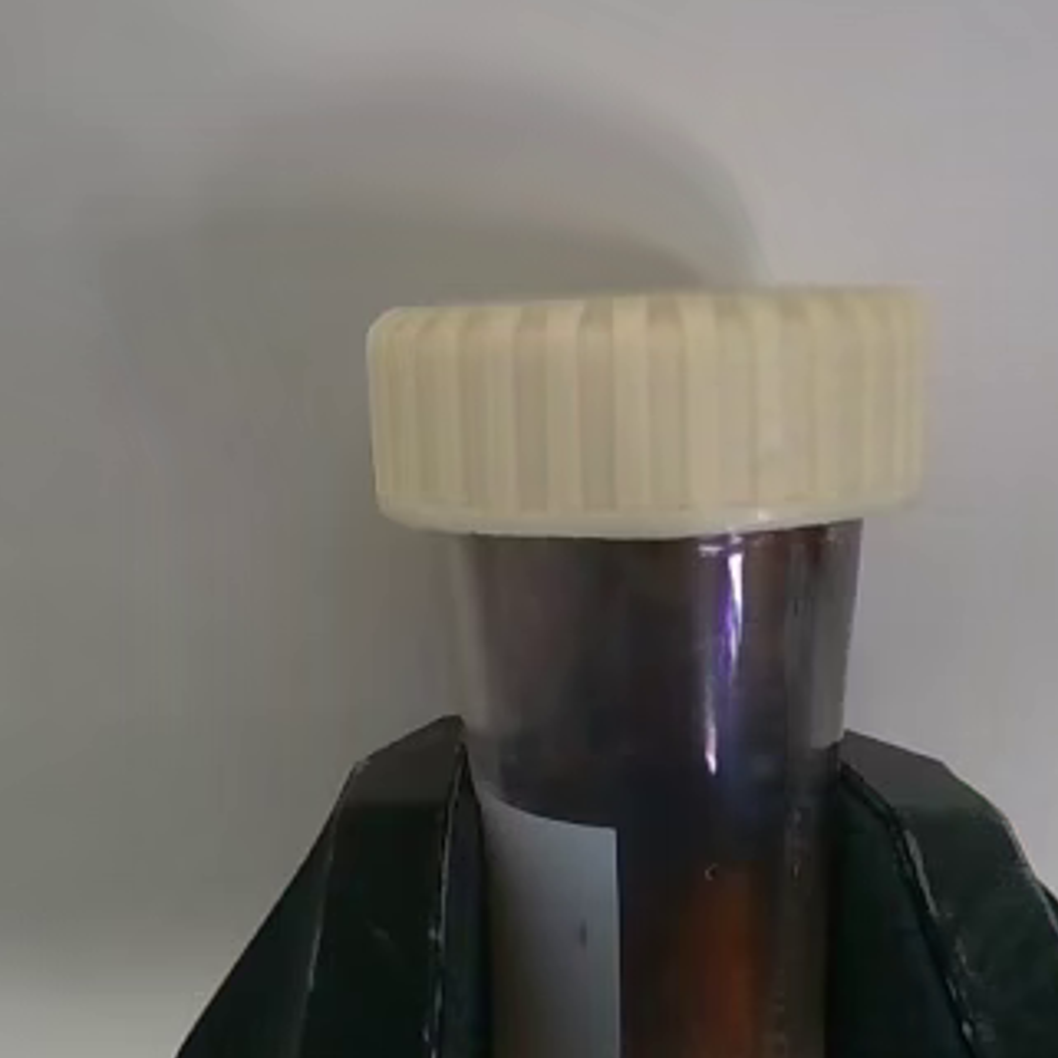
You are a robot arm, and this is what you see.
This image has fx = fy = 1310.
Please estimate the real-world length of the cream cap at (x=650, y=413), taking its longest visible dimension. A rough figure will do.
0.03 m.
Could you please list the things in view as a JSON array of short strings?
["dark container with a ridged cream cap", "white label", "two black gripper fingers", "plain grey background surface"]
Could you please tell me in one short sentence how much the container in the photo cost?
The photo can't show what the container cost.
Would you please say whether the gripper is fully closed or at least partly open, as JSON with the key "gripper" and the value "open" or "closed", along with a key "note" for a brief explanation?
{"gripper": "open", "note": "The fingers are partly open, with something between them keeping them apart."}
